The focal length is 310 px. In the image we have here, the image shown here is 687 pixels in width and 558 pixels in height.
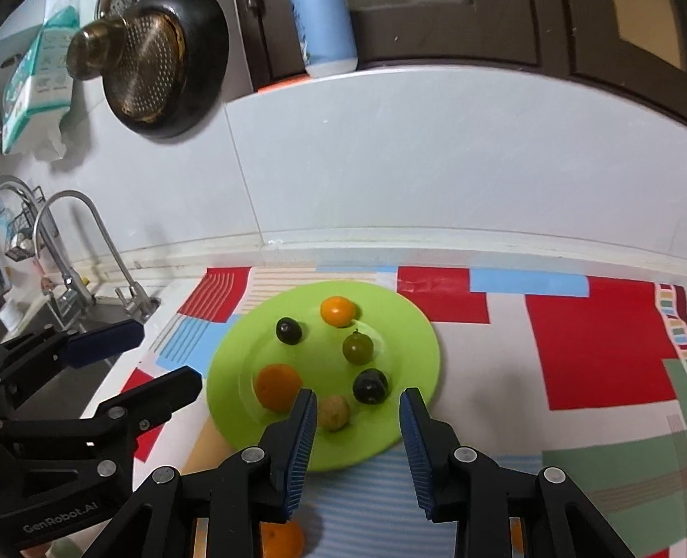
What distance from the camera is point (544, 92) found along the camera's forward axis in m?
0.21

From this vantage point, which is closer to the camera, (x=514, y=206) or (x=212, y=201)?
(x=514, y=206)

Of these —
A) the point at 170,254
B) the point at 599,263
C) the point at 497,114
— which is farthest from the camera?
the point at 170,254

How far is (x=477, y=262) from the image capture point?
335mm

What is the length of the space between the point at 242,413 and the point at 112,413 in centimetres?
17.0

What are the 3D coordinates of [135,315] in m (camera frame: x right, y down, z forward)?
(-0.359, 0.051, 0.438)

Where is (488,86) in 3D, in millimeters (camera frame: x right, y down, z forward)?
(136, -194, 233)

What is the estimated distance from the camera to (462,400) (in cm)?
22.6

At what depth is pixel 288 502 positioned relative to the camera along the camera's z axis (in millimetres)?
62

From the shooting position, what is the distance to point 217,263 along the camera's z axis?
1.452ft

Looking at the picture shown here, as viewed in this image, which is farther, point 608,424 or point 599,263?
point 599,263

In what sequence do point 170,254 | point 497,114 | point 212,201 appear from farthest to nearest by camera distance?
1. point 170,254
2. point 212,201
3. point 497,114

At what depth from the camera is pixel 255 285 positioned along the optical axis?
402 mm

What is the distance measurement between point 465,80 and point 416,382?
0.29 m

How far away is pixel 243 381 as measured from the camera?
0.885 feet

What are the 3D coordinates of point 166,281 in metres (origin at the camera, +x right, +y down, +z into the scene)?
(-0.322, -0.004, 0.491)

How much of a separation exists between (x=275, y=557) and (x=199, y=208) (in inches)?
16.92

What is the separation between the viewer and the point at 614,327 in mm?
240

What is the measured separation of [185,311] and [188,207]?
15.7cm

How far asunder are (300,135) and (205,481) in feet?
1.09

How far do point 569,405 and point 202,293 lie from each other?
1.504ft

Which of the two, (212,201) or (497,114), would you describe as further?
(212,201)

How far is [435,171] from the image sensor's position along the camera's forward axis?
305 mm
